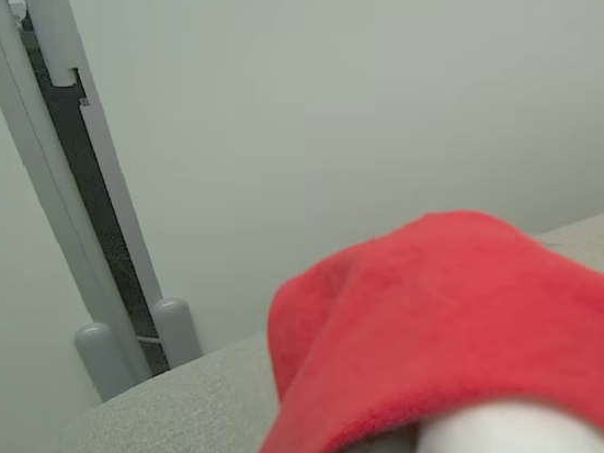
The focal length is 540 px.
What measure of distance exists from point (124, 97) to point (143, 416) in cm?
31.9

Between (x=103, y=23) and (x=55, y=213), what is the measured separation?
18.2 centimetres

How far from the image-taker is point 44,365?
0.637m

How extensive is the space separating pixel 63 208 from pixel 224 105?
7.18 inches

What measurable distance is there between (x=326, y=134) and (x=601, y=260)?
0.358 m

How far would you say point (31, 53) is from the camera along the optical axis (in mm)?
523

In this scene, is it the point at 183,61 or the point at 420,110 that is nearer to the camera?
the point at 183,61

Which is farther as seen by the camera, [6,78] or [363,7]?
[363,7]

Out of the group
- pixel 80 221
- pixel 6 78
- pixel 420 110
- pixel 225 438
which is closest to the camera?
pixel 225 438

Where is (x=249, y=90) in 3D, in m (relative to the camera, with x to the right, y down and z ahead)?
(-0.050, -0.139, 0.596)

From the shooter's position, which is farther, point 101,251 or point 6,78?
point 101,251

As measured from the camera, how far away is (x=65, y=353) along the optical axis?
2.102ft

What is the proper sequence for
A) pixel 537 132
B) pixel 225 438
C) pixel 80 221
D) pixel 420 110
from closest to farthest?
pixel 225 438 → pixel 80 221 → pixel 420 110 → pixel 537 132

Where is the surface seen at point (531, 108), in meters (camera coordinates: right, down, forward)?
(0.329, -0.178, 0.746)

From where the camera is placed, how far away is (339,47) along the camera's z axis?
61.1 cm

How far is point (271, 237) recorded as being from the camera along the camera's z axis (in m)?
0.678

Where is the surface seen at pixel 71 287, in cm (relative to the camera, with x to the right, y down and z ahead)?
(-23.0, 6.5, 61.5)

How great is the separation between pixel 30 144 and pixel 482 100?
1.681 ft

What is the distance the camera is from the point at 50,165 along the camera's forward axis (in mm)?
564

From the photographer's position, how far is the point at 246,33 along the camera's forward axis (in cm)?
57.2

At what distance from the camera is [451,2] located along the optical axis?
0.634 m

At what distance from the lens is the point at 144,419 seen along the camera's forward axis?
350 millimetres

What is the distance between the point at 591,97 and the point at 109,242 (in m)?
0.703
